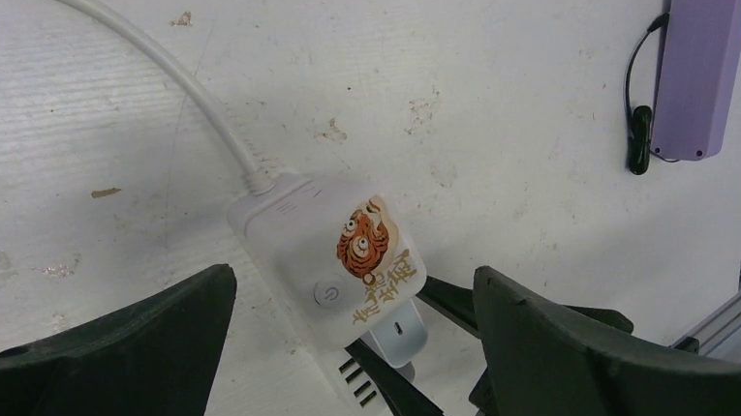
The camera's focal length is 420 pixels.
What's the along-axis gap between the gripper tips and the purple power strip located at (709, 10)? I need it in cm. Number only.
30

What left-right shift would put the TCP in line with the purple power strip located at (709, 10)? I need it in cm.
right by 30

